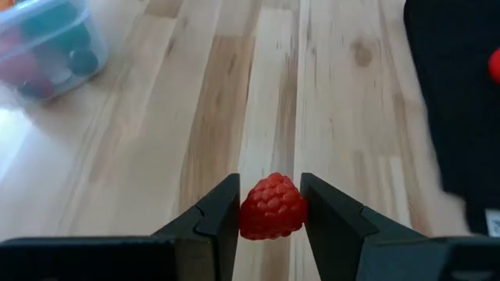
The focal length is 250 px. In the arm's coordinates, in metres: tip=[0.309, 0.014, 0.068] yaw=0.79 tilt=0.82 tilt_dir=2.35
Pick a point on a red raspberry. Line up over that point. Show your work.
Red raspberry: pixel (273, 210)
Spot straight below the gripper: (274, 186)
Gap right in the picture ≈ -0.003 m
Gap up in the picture ≈ -0.013 m
Picture right, in the arm's axes = (cos(yaw), sin(yaw)) = (cos(0.79), sin(0.79)) = (0.704, 0.710)
Picture up, in the arm's axes = (-sin(yaw), cos(yaw)) = (-0.710, 0.704)
Move = gap right × picture right + gap up × picture up = -0.003 × (0.704, 0.710) + (-0.013) × (-0.710, 0.704) = (0.007, -0.011) m
New position = tip + move = (0.309, 0.014) + (0.007, -0.011) = (0.316, 0.003) m
Distance to move = √(0.007² + (-0.011)²) = 0.013 m
Already lined up (within 0.02 m)? 0.013 < 0.02, so yes
